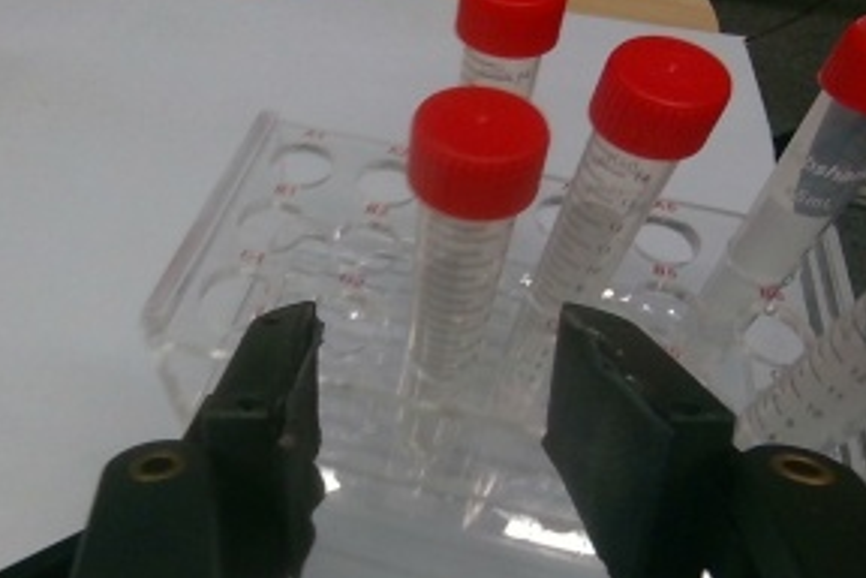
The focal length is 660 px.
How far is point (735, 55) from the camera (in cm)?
34.2
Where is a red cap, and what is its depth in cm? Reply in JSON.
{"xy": [663, 91], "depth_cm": 10.4}
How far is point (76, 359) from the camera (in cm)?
21.9
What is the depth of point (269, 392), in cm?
7.6
